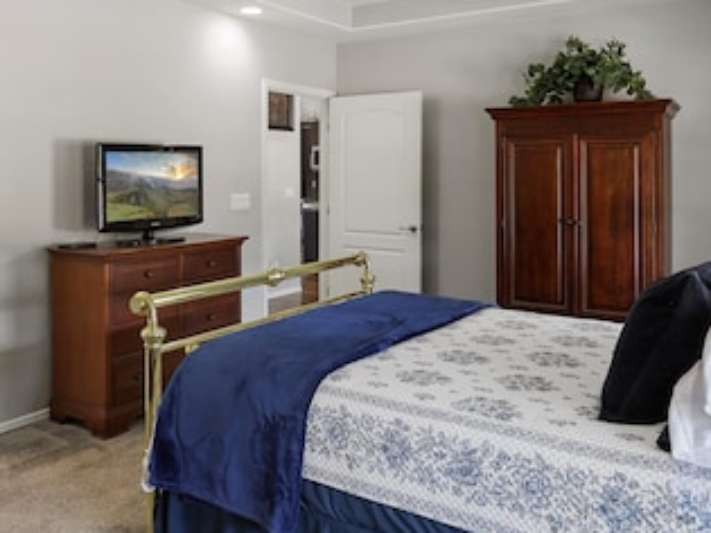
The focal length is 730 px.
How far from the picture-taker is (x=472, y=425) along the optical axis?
6.36ft

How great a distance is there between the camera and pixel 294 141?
6673mm

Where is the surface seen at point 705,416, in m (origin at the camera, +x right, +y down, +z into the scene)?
(0.75, 0.32, 1.68)

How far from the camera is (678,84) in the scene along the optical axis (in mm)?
4783

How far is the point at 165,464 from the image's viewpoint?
236cm

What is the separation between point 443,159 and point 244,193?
5.27 feet

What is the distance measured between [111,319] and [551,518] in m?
2.47

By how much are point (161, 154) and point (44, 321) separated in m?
1.15

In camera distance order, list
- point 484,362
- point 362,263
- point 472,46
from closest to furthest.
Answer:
point 484,362, point 362,263, point 472,46

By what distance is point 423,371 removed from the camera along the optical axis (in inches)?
91.6

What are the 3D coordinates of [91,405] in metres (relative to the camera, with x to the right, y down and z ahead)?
(-1.35, 0.70, 3.69)

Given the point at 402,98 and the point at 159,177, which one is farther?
the point at 402,98

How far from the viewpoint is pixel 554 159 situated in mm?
4649

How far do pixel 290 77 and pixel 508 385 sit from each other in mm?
3875

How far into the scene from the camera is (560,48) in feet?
16.8

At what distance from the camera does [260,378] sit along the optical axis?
7.31 feet

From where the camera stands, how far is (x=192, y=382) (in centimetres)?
231

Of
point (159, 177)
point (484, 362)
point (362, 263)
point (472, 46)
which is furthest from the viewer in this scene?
point (472, 46)

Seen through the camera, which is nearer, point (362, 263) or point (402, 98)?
point (362, 263)

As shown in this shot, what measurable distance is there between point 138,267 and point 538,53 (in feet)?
10.7

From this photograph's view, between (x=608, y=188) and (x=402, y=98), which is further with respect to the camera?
(x=402, y=98)

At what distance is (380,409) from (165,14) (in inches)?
131

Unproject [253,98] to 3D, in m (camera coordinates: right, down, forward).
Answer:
(-0.74, -1.23, 5.16)
